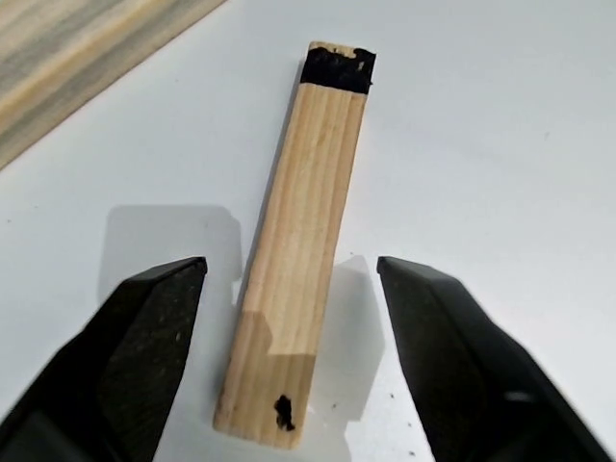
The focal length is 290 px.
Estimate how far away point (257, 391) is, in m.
0.089
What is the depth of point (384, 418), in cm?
10.0
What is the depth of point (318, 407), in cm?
10.1
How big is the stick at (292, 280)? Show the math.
Real size ≈ 14.6 cm
Edges: (254, 440), (350, 48)
Apparent size = √((350 − 254)² + (440 − 48)²) = 404 px
